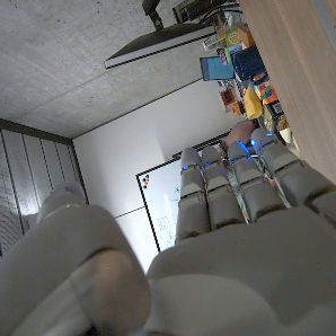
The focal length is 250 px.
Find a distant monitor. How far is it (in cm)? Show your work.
Location: (169, 38)
Endpoints: (109, 57), (211, 24)
Apparent size = √((211 - 109)² + (57 - 24)²) = 107 px
Physical size ≈ 35.0 cm
Depth = focal length × physical size / apparent size = 250 × 35.0 / 107 = 81.8 cm
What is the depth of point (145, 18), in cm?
147.0
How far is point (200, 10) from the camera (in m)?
0.695
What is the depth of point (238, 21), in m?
0.928
